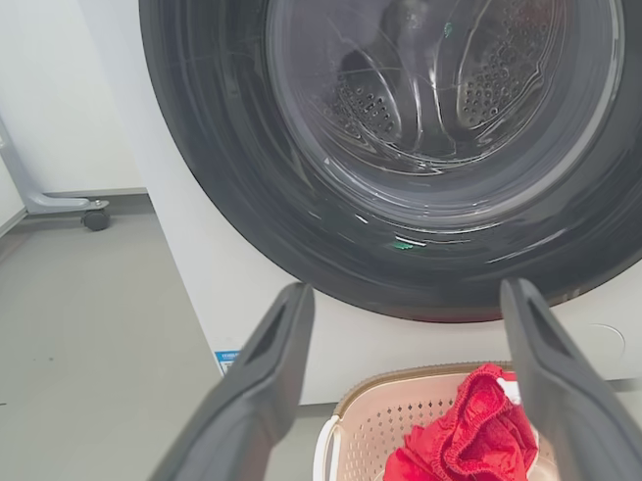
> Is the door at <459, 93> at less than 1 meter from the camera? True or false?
True.
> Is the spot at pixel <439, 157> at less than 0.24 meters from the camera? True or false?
False.
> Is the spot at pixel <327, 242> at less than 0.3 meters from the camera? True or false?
False.
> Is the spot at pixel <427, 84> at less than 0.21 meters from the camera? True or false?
False.
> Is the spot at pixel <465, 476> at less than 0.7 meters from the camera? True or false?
True.
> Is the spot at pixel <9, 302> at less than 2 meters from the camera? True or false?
True.
